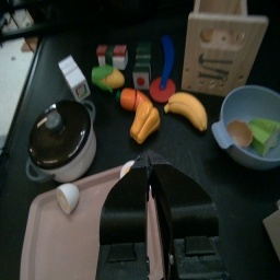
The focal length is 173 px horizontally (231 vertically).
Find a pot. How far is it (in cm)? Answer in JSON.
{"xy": [60, 137], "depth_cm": 28.7}
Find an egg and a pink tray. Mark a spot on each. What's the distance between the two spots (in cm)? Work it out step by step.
Egg: at (68, 197), depth ~ 27.8 cm
Pink tray: at (49, 246), depth ~ 27.1 cm
Offset across the image ~ 6.4 cm
Depth offset = 27.8 - 27.1 = 0.7 cm
Total distance = sqrt(offset across the image**2 + depth offset**2) = sqrt(6.4**2 + 0.7**2) = 6.4 cm
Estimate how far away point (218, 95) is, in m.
0.387
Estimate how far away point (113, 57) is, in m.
0.409
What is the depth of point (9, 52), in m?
1.507
